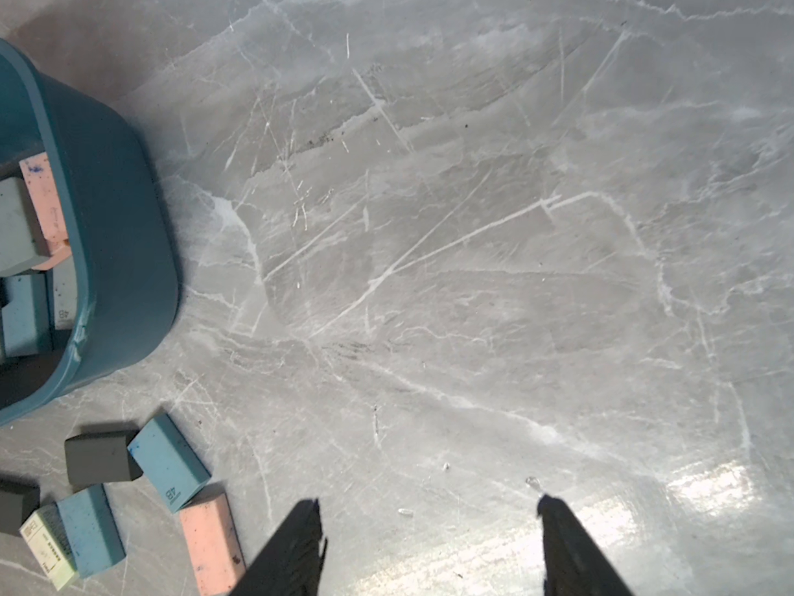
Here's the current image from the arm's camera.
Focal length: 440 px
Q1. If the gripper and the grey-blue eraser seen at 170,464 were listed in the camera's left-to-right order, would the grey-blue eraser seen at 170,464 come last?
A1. no

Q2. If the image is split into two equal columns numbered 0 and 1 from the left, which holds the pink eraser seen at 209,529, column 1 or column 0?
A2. column 0

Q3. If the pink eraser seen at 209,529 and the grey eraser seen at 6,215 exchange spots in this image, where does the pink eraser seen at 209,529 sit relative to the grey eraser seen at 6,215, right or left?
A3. left

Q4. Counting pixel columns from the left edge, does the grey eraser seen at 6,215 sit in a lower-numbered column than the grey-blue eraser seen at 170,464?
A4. yes

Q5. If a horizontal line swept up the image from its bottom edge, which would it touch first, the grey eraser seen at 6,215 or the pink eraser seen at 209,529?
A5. the pink eraser

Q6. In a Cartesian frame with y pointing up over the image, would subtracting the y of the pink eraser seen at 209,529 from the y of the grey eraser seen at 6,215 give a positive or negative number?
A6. positive

